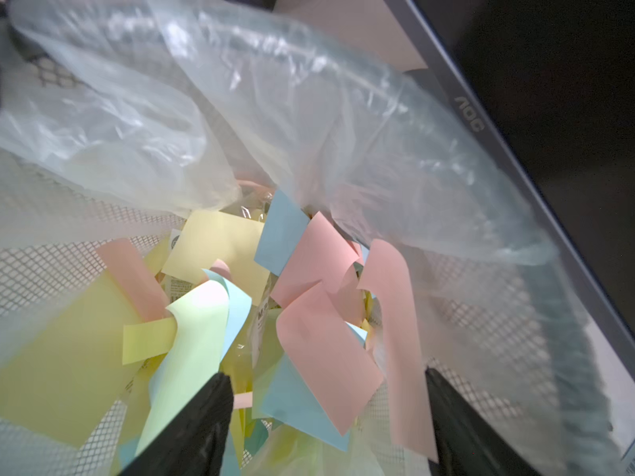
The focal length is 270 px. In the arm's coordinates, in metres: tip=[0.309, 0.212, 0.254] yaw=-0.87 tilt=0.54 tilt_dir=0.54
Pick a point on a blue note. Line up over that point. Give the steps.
Blue note: pixel (290, 404)
Going straight down, the gripper lands at: (312, 322)
Offset right in the picture ≈ -0.013 m
Offset up in the picture ≈ -0.037 m
Picture right, in the arm's axes = (cos(yaw), sin(yaw)) = (cos(-0.87), sin(-0.87)) = (0.645, -0.764)
Picture up, in the arm's axes = (-sin(yaw), cos(yaw)) = (0.764, 0.645)
Move = offset right × picture right + offset up × picture up = -0.013 × (0.645, -0.764) + (-0.037) × (0.764, 0.645) = (-0.037, -0.014) m
New position = tip + move = (0.309, 0.212) + (-0.037, -0.014) = (0.272, 0.198) m
Distance to move = √((-0.037)² + (-0.014)²) = 0.040 m
Lined up to begin with (within 0.02 m)? 0.040 ≥ 0.02, so no
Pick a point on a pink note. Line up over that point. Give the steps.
Pink note: pixel (337, 369)
Going straight down, the gripper lands at: (312, 322)
Offset right in the picture ≈ 0.016 m
Offset up in the picture ≈ -0.026 m
Picture right, in the arm's axes = (cos(yaw), sin(yaw)) = (cos(-0.87), sin(-0.87)) = (0.645, -0.764)
Picture up, in the arm's axes = (-sin(yaw), cos(yaw)) = (0.764, 0.645)
Move = offset right × picture right + offset up × picture up = 0.016 × (0.645, -0.764) + (-0.026) × (0.764, 0.645) = (-0.010, -0.029) m
New position = tip + move = (0.309, 0.212) + (-0.010, -0.029) = (0.299, 0.183) m
Distance to move = √((-0.010)² + (-0.029)²) = 0.031 m
Lined up to begin with (within 0.02 m)? 0.031 ≥ 0.02, so no
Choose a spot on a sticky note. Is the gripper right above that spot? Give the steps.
Sticky note: pixel (287, 220)
Going straight down, the gripper lands at: (312, 322)
Offset right in the picture ≈ -0.018 m
Offset up in the picture ≈ 0.065 m
Picture right, in the arm's axes = (cos(yaw), sin(yaw)) = (cos(-0.87), sin(-0.87)) = (0.645, -0.764)
Picture up, in the arm's axes = (-sin(yaw), cos(yaw)) = (0.764, 0.645)
Move = offset right × picture right + offset up × picture up = -0.018 × (0.645, -0.764) + 0.065 × (0.764, 0.645) = (0.038, 0.056) m
New position = tip + move = (0.309, 0.212) + (0.038, 0.056) = (0.347, 0.268) m
Distance to move = √(0.038² + 0.056²) = 0.068 m
Lined up (within 0.02 m)? 0.068 ≥ 0.02, so no
